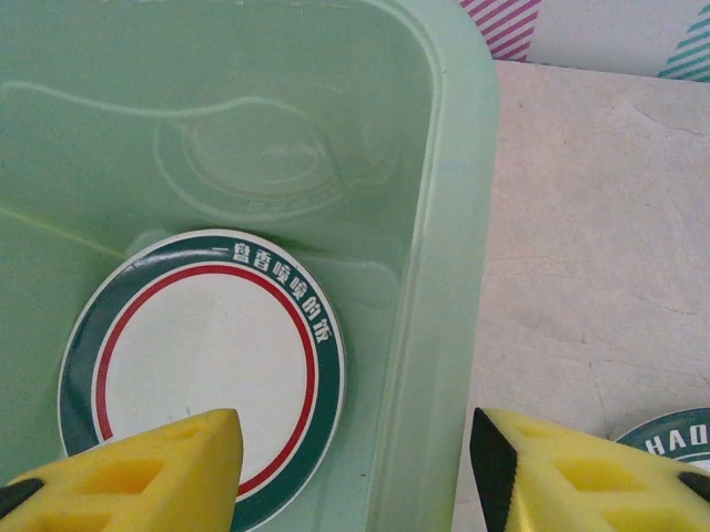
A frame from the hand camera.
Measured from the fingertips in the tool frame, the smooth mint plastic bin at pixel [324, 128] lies 0.012 m left, 0.047 m up and 0.105 m forward.
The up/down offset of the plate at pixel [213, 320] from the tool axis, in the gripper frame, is 0.076 m down.
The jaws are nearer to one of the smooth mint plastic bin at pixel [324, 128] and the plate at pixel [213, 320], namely the smooth mint plastic bin.
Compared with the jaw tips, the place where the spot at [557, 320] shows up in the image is higher.
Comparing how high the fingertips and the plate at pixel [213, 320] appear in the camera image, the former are lower.
